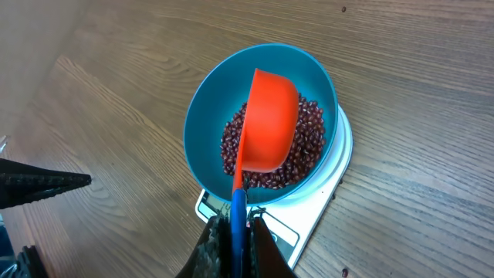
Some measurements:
What forward advance puts the fingertips level with the scale at 292,215? Answer in millimeters.
About 150 mm, forward only.

tcp to the bowl at 279,58 along the approach axis, how far
Answer in millimeters.
About 209 mm.

Which side would I find the bowl at 279,58 on relative to my fingers, left or right?
Right, that's it.

You're trying to reach the scale at 292,215. Move left or right?
right

How far do you have to raise or lower the gripper, in its own frame, to point straight at the bowl at 279,58? Answer in millimeters.
Roughly 37 mm up.

